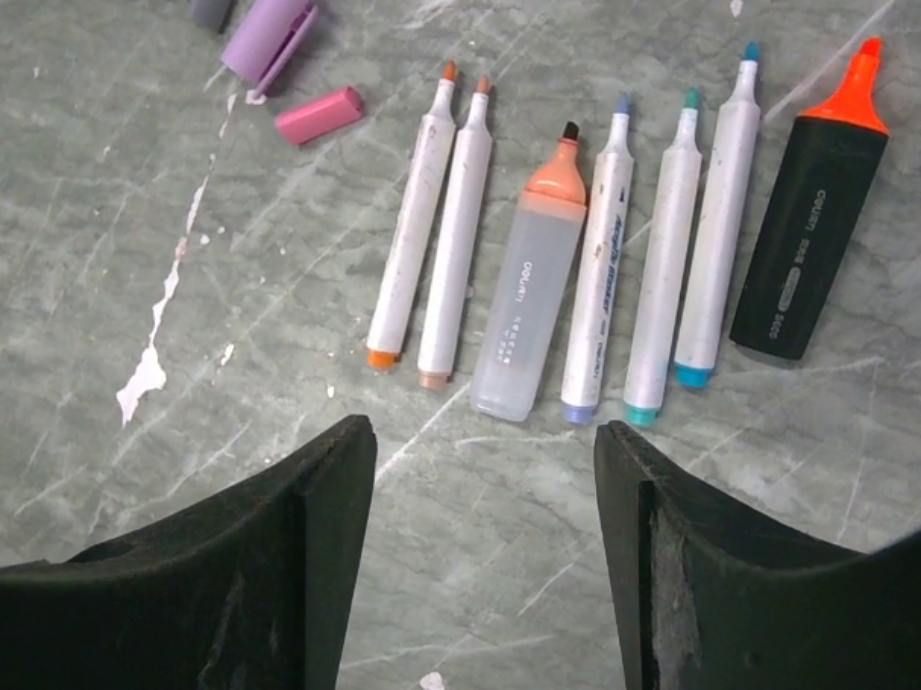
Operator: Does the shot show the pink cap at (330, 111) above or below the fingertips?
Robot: The pink cap at (330, 111) appears above the fingertips in the shot.
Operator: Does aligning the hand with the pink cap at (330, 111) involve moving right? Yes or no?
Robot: no
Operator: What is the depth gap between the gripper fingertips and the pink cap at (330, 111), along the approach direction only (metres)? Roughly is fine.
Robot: Moving straight along its axis, the tool tip reaches the level of the pink cap at (330, 111) after 0.14 m.
